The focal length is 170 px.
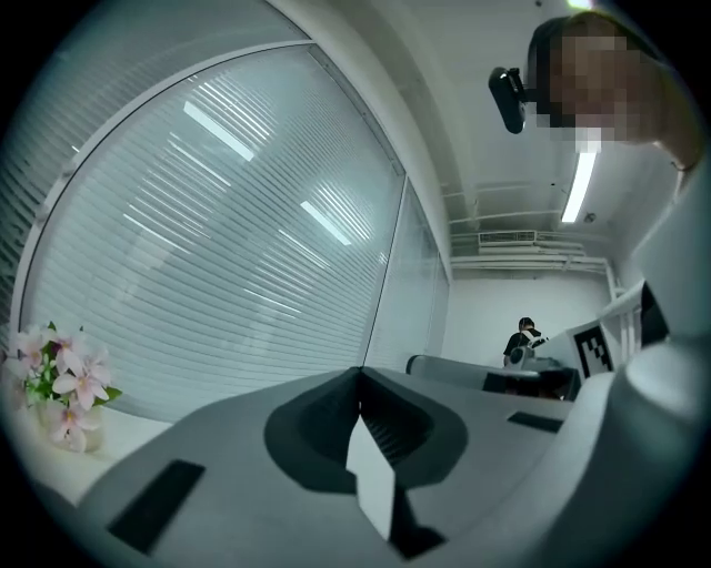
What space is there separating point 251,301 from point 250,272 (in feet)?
0.236

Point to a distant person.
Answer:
(522,338)

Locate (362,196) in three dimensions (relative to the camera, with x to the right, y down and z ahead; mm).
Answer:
(37, -410, 713)

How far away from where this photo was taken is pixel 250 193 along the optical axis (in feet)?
1.146

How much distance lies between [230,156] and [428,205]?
1.601 metres

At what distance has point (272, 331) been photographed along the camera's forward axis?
0.424m

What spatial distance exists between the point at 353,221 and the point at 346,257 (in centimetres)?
16.5

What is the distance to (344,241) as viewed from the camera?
63.5 cm

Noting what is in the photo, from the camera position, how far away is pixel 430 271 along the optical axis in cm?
157.1

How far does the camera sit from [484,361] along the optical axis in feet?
6.314

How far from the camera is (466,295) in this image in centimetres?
242.1

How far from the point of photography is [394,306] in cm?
95.7

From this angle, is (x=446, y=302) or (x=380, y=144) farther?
(x=446, y=302)

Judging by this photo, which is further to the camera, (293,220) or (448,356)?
(448,356)

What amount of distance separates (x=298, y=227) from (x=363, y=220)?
349mm

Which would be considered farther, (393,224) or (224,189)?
(393,224)

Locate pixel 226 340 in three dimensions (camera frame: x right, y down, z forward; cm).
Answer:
(-30.3, 12.8, 32.8)

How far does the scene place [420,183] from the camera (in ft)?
4.186
